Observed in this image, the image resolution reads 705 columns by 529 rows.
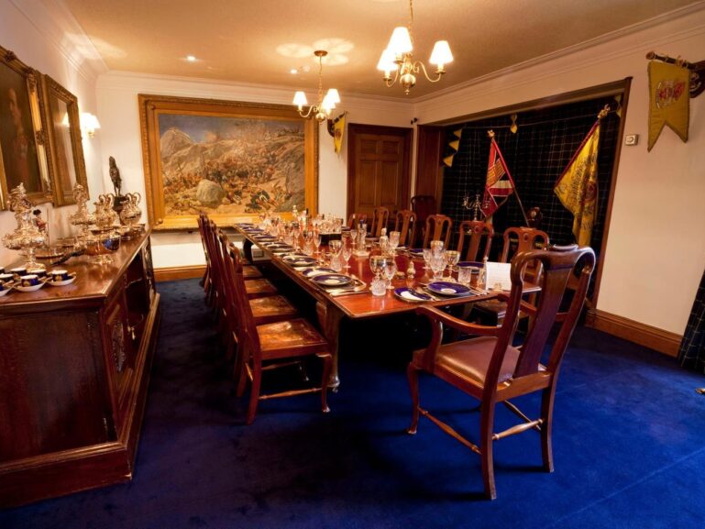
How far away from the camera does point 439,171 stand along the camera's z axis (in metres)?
6.24

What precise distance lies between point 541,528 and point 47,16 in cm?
433

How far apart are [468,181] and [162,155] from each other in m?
4.48

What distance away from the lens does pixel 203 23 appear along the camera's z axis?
3.10 meters

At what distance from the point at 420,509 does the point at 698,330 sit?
2.60m

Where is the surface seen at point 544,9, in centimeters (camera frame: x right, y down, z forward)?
(142, -189, 280)

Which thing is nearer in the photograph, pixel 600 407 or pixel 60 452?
pixel 60 452

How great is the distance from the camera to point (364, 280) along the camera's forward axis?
226 centimetres

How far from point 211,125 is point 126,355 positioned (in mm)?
3842

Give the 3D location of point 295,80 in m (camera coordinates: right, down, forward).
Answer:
(-0.73, -2.36, 4.83)

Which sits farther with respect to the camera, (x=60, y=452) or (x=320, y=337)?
(x=320, y=337)

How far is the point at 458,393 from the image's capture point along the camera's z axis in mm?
2385

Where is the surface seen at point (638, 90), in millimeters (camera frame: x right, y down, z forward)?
(2417, -1472, 3195)

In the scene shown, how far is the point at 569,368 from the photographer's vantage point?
110 inches

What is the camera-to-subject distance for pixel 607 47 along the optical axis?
338 centimetres

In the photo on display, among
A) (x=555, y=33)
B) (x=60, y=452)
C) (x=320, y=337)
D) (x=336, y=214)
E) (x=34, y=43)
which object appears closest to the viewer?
(x=60, y=452)

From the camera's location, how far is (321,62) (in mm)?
4061

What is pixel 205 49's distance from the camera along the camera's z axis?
3729 millimetres

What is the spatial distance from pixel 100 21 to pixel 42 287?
8.74 ft

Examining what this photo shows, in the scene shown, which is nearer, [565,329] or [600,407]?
[565,329]

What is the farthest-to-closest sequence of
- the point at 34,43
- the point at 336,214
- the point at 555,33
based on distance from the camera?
the point at 336,214 → the point at 555,33 → the point at 34,43

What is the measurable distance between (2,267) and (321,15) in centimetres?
267

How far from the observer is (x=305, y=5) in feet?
9.05
